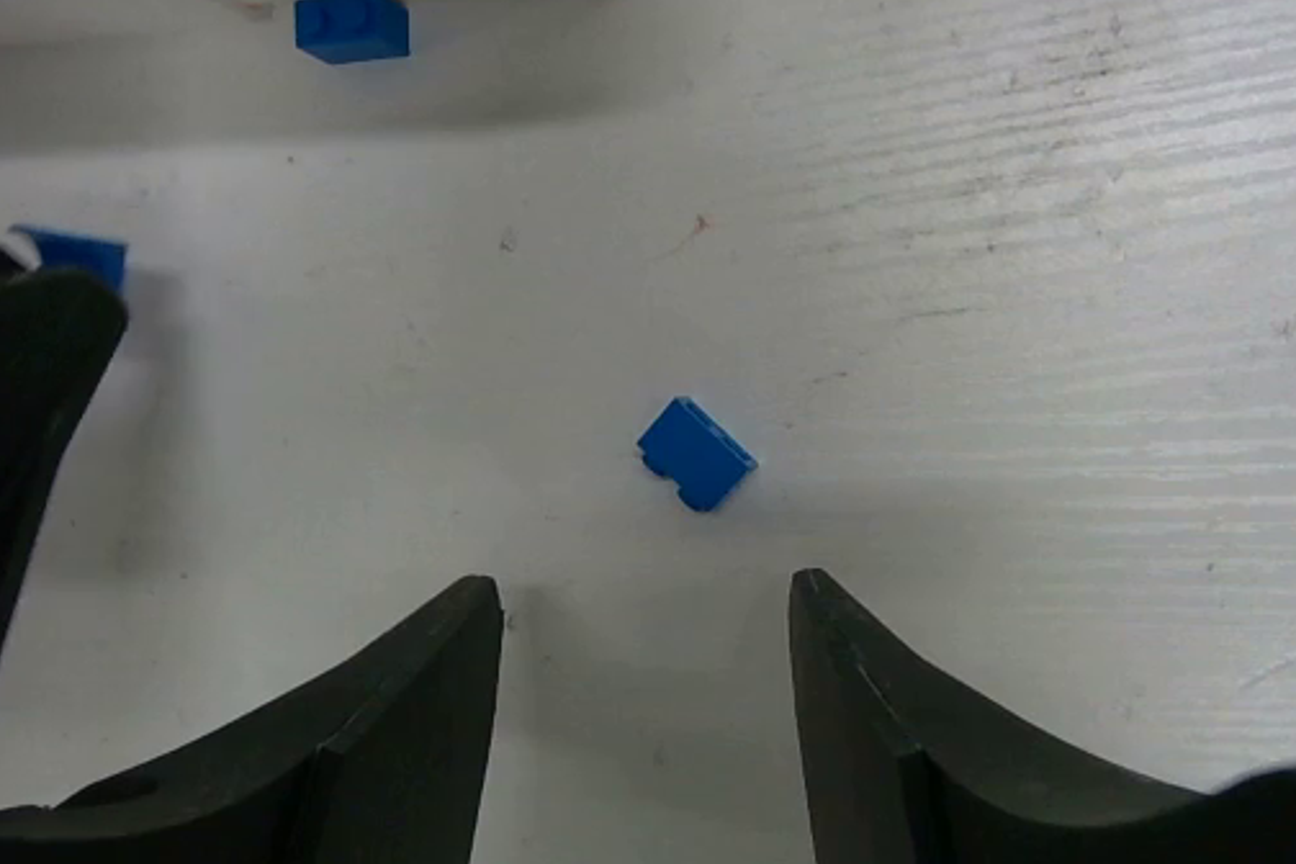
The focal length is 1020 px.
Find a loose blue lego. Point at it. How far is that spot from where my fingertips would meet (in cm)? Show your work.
Where the fingertips would meet: at (642, 594), depth ≈ 14.9 cm
Loose blue lego: at (695, 453), depth ≈ 15.6 cm
Ahead = object depth - fingertip depth = 15.6 - 14.9 = 0.7 cm
Right of the fingertips ≈ 0.8 cm
Down from the fingertips ≈ -2.1 cm
Distance = sqrt(ahead^2 + right^2 + down^2) = sqrt(0.7^2 + 0.8^2 + (-2.1)^2) = 2.4 cm
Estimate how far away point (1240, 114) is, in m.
0.138
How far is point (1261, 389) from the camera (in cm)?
14.0
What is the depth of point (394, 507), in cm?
17.8
